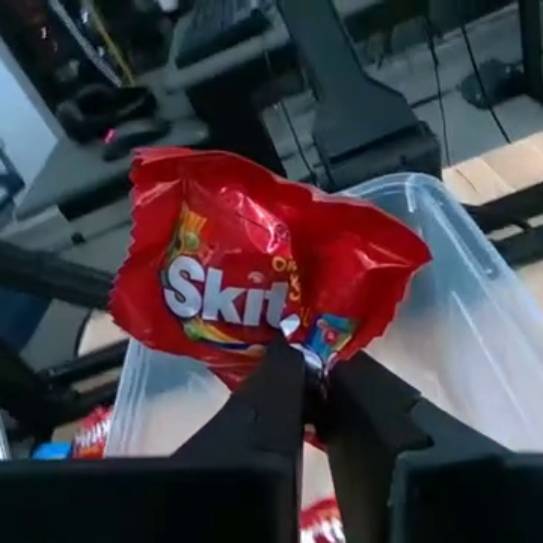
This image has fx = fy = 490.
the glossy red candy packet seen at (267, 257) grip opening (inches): 2.4
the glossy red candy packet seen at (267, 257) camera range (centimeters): 10.6
